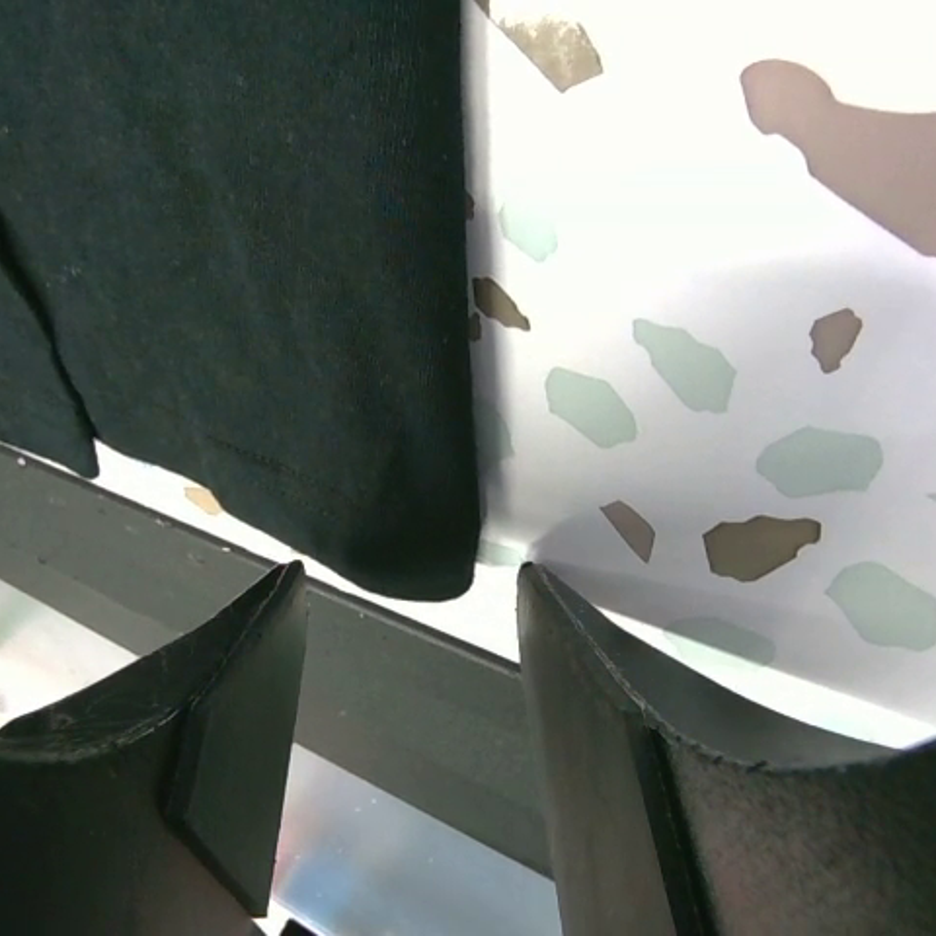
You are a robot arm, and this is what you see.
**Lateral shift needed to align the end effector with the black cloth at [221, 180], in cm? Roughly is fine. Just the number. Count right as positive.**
-3

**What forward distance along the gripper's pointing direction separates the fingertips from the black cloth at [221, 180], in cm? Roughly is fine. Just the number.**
3

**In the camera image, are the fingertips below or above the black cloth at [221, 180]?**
below

